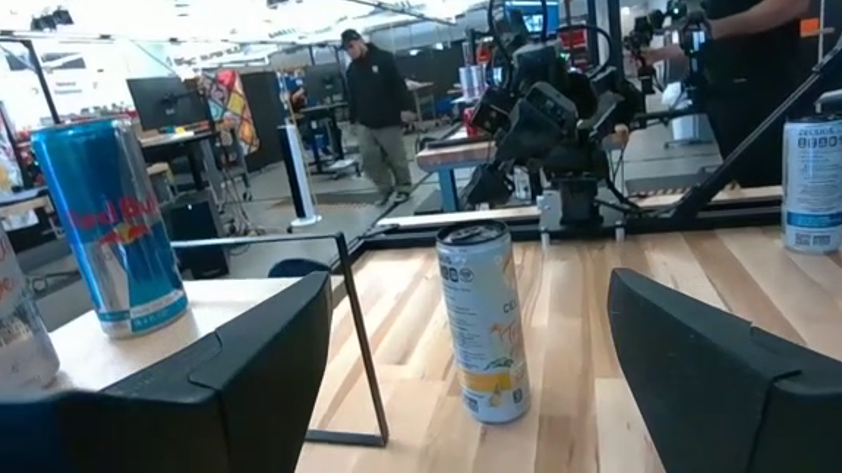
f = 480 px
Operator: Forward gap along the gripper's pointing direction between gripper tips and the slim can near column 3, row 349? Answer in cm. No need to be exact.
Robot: The slim can near column 3, row 349: 10 cm.
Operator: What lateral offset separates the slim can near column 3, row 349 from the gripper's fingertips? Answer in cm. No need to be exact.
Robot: 22 cm to the left.
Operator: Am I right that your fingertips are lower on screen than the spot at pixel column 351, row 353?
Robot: No.
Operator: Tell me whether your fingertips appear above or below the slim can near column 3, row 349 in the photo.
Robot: In the photo, the fingertips are above the slim can near column 3, row 349.
